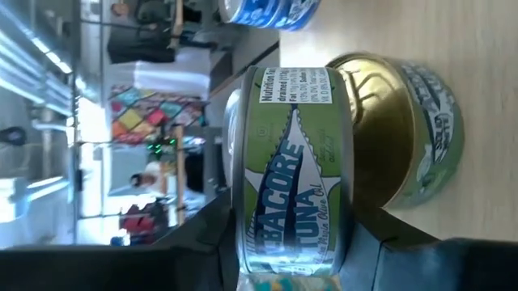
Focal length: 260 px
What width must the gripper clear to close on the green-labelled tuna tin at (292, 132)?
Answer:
3.6 cm
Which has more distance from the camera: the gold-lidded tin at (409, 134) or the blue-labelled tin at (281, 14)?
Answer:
the blue-labelled tin
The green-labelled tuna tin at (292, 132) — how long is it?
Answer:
7.1 cm
